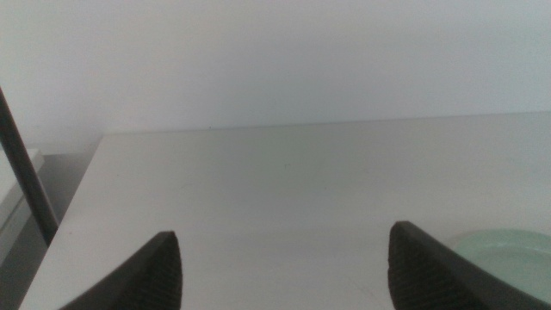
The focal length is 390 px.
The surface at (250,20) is 17.9 cm above the tabletop.
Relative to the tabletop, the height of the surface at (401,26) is 16.3 cm.
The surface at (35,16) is 19.3 cm above the tabletop.
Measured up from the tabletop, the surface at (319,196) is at 0.0 cm.
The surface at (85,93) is 7.4 cm above the tabletop.
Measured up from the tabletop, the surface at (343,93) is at 5.7 cm.
